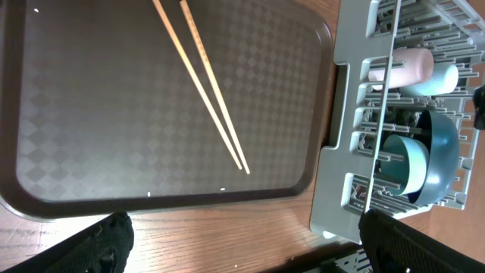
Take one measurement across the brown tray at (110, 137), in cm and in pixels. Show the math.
Real span ≈ 21.1 cm
Opposite edges: (166, 30), (166, 208)
Span in pixels = 208 − 30 = 178 px
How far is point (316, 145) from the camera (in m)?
0.435
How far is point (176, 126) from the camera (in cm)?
30.2
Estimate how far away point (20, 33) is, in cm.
21.3
